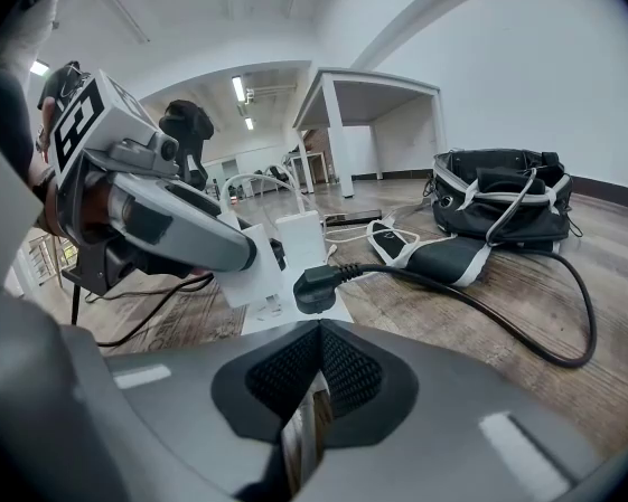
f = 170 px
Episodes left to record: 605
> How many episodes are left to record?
605 episodes
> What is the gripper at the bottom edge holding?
Nothing that can be clearly seen.
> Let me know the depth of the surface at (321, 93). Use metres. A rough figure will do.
0.8 meters.
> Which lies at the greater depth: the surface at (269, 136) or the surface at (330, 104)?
The surface at (269, 136).
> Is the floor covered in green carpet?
No, the floor has a wood-look surface.
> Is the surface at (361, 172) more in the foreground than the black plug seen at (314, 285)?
No.
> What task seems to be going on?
Someone seems to be plugging in or unplugging things at a white power strip on the floor.
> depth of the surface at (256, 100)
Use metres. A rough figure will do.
3.8 meters.
